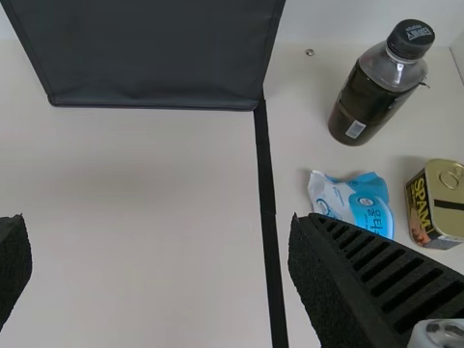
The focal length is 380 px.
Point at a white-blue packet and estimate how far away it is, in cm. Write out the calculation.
Position in the image: (354, 201)
Edge pixels: (308, 179), (390, 208)
Span in pixels = √((390 − 308)² + (208 − 179)²) = 87 px
Actual span ≈ 9.7 cm
Depth = focal length × actual span ÷ span in pixels = 380 × 9.7 ÷ 87 = 42.4 cm
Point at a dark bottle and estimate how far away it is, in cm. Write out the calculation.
Position in the image: (374, 86)
Edge pixels: (330, 133), (432, 30)
Span in pixels = √((432 − 330)² + (133 − 30)²) = 145 px
Actual span ≈ 16.7 cm
Depth = focal length × actual span ÷ span in pixels = 380 × 16.7 ÷ 145 = 43.8 cm
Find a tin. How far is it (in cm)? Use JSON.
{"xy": [444, 205], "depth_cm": 42.7}
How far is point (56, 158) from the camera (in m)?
0.499
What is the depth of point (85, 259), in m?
0.443
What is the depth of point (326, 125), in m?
0.527
